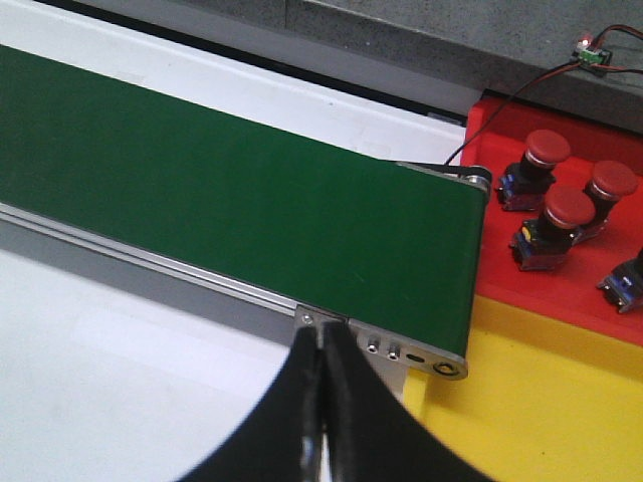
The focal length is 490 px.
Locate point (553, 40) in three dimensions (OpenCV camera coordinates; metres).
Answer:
(0.235, -0.189, 0.500)

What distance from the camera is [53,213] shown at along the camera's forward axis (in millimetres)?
336

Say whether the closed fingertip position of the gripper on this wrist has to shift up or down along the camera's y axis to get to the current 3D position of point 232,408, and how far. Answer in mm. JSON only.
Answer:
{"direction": "down", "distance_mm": 90}

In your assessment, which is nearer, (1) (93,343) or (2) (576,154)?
(1) (93,343)

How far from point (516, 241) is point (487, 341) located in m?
0.097

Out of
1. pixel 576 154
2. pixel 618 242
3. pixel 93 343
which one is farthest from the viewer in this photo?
pixel 576 154

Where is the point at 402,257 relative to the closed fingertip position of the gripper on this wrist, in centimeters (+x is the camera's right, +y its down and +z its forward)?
(5.6, -1.2, 23.2)

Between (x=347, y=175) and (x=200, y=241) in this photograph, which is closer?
(x=200, y=241)

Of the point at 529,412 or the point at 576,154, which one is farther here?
the point at 576,154

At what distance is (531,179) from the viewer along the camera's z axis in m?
0.448

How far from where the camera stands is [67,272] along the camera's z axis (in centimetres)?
38.8

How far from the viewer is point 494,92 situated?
0.511 meters

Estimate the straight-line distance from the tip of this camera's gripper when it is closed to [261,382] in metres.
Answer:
0.254

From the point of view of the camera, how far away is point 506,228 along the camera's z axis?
0.463 metres

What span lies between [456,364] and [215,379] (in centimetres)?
16.6

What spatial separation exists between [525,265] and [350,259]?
178 mm

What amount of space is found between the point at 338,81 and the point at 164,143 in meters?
0.249

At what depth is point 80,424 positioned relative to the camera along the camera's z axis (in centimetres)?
32.3

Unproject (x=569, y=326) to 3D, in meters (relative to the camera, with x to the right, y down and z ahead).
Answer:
(0.188, 0.073, 0.374)

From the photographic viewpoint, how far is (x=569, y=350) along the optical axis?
1.262 ft

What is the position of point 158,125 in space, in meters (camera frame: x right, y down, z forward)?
(-0.128, -0.084, 0.398)

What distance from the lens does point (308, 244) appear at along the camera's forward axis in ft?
1.135

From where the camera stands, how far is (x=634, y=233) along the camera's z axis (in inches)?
18.79

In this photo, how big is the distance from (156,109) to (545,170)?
1.097 feet

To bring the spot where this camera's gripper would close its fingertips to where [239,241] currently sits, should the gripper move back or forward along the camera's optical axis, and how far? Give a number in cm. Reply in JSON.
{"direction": "forward", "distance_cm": 22.3}

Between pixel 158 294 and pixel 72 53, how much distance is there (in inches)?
12.93

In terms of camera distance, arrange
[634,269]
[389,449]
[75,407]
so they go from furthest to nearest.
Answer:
[634,269], [75,407], [389,449]
